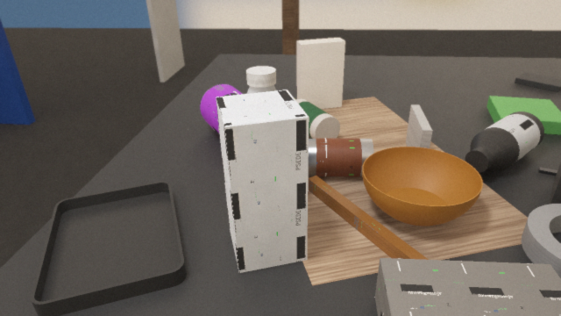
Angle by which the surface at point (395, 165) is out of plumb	29°
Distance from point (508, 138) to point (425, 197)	0.139 metres
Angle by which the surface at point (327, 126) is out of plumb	0°
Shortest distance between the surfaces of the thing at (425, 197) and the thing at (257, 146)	0.083 metres
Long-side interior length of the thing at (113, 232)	0.161 metres
